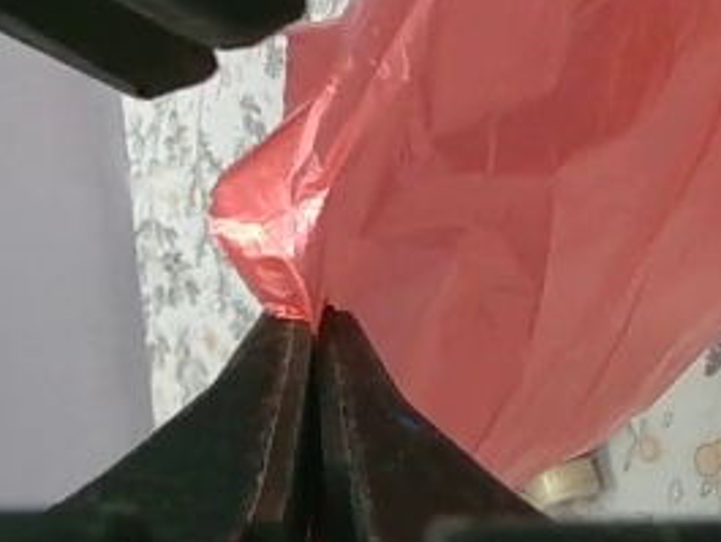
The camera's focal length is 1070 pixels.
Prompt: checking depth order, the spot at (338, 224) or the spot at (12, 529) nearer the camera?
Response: The spot at (12, 529) is closer to the camera.

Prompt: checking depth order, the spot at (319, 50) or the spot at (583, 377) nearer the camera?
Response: The spot at (319, 50) is closer to the camera.

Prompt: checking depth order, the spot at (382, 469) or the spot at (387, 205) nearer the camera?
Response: The spot at (382, 469) is closer to the camera.

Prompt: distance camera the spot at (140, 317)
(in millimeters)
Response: 691 mm from the camera.

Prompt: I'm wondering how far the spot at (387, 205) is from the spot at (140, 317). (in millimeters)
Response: Just about 570 mm.

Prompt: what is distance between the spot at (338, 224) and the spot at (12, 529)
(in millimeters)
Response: Straight line: 100 mm.

